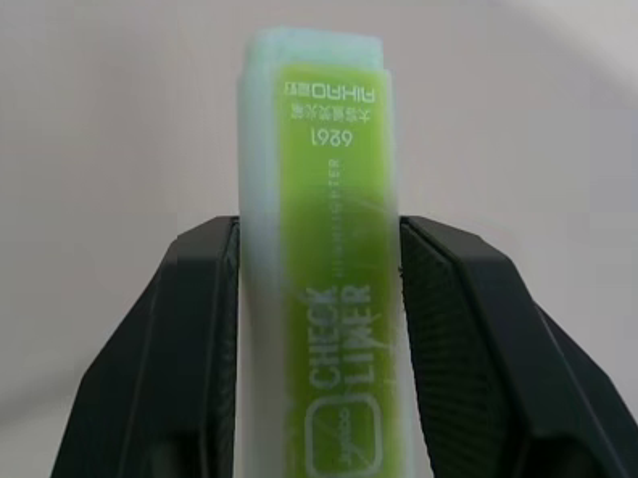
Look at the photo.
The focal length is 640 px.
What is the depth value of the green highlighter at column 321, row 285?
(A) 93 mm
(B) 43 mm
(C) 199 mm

(A) 93 mm

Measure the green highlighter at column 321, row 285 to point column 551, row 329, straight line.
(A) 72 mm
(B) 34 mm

(B) 34 mm

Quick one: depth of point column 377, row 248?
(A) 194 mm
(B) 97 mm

(B) 97 mm

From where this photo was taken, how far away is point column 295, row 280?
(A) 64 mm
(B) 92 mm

(B) 92 mm

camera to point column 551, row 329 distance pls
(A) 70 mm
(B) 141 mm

(A) 70 mm

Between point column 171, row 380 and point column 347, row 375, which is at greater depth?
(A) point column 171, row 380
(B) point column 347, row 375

(B) point column 347, row 375

